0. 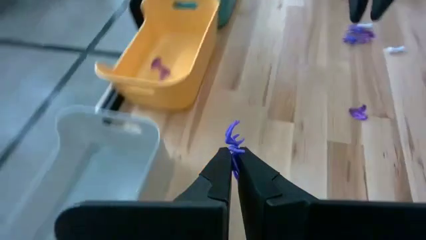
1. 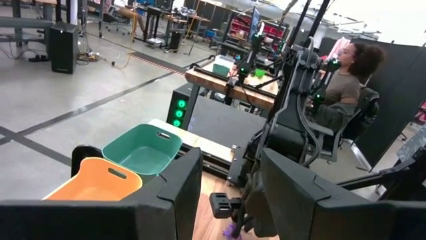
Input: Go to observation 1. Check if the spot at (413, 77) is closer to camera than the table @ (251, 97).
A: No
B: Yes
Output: A: No
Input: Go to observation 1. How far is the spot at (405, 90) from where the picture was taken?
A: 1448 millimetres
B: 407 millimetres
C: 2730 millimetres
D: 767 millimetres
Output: C: 2730 millimetres
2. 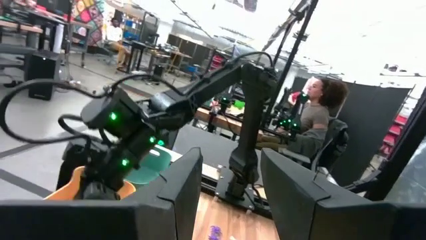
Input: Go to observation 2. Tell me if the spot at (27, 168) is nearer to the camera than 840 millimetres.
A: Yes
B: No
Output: B: No
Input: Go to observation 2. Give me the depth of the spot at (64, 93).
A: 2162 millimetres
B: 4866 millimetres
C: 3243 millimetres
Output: C: 3243 millimetres
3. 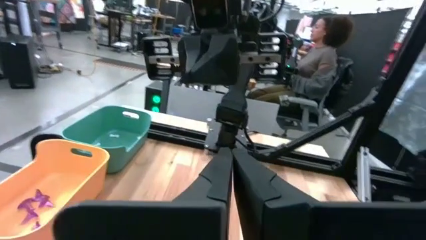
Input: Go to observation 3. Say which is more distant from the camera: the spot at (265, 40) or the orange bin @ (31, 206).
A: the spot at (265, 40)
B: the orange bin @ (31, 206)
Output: B: the orange bin @ (31, 206)
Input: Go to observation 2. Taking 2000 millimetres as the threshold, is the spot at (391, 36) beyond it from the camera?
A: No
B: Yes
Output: B: Yes
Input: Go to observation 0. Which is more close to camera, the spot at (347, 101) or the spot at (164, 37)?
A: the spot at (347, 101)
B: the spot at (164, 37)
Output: A: the spot at (347, 101)
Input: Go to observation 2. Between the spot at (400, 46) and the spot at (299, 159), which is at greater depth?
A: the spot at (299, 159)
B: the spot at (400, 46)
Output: B: the spot at (400, 46)
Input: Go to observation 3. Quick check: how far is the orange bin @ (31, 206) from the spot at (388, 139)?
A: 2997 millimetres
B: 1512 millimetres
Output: A: 2997 millimetres
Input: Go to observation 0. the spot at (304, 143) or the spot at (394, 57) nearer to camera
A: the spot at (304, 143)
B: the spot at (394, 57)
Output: A: the spot at (304, 143)
